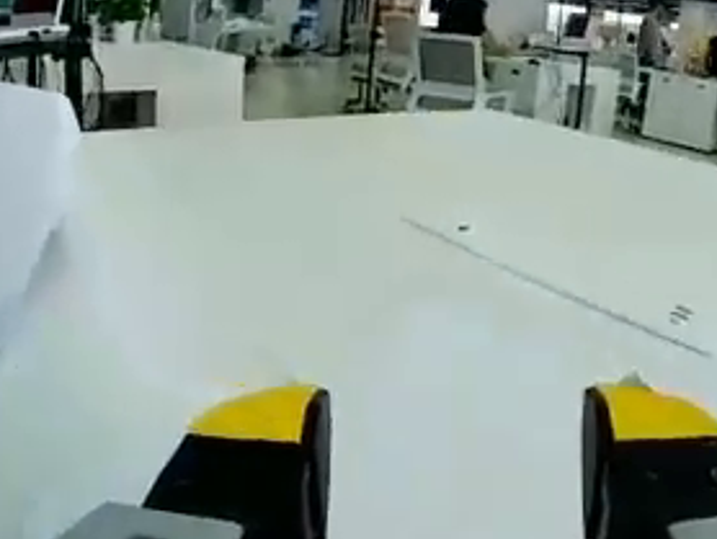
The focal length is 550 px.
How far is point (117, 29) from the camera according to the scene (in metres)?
2.919

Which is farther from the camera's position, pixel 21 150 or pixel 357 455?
pixel 21 150

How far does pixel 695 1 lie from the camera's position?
4.068 meters

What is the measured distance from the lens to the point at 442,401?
25.6 cm

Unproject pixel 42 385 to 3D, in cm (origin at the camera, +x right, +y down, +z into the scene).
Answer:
(-15.9, 6.6, 23.6)

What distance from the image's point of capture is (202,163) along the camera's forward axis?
609 mm

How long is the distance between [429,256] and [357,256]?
0.054m

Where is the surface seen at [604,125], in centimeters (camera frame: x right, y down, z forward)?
(198.1, -112.5, 393.7)

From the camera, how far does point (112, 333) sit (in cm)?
28.7

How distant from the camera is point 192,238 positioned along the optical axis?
417 mm

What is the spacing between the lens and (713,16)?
4025 millimetres

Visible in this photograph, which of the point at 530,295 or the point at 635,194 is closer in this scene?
the point at 530,295

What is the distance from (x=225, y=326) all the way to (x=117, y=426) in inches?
3.96

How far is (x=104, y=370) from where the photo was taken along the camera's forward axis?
0.843ft

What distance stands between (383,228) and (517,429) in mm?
255

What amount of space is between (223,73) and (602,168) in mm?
1804

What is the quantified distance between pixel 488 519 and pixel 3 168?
1.107ft

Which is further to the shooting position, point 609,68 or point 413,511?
point 609,68

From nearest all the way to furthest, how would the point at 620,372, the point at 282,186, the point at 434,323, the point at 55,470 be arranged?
the point at 55,470 < the point at 620,372 < the point at 434,323 < the point at 282,186

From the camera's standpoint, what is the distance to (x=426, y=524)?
18.7 cm

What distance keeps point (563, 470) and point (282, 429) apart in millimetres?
158

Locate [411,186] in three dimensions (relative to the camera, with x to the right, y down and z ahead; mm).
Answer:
(56, -88, 570)

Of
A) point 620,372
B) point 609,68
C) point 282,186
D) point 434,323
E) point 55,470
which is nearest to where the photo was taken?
point 55,470
